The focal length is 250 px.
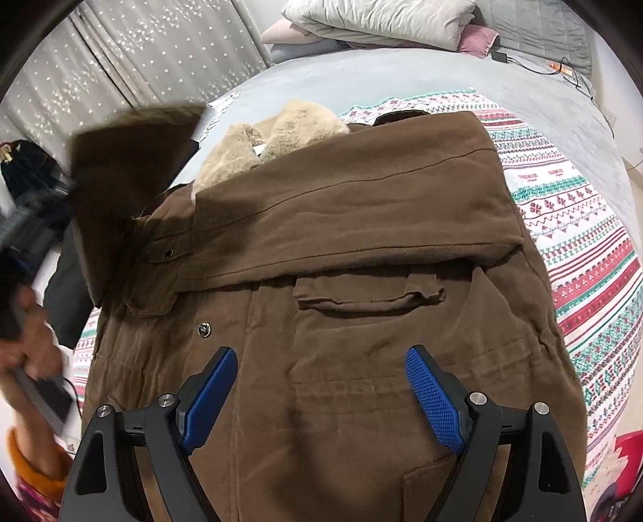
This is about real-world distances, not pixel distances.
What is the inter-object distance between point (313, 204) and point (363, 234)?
0.225 feet

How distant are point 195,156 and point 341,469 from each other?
69.2 centimetres

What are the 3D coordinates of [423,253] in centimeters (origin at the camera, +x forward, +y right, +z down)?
(17.8, 7.8, -2.0)

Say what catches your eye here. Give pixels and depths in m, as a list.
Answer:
- brown coat [361, 361]: 0.175 m
- grey sheet [402, 72]: 0.485 m
- beige fur-lined hood [277, 133]: 0.291 m

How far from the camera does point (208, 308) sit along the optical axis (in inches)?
9.71

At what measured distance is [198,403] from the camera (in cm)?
7.0

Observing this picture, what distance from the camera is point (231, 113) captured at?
2.182 feet

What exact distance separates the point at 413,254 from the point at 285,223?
0.420 feet

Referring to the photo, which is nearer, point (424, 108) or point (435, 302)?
point (435, 302)

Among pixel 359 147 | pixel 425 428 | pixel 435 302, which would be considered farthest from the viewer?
pixel 359 147

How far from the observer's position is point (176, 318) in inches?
10.11

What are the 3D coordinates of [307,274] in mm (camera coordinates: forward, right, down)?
(215, -12, -4)

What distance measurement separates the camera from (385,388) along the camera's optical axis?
0.526 ft

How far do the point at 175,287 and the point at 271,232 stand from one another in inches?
5.60

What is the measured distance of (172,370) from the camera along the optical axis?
0.224 meters

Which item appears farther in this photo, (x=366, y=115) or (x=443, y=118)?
(x=366, y=115)

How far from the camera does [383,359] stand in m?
0.171

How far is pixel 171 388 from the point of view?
0.213 m
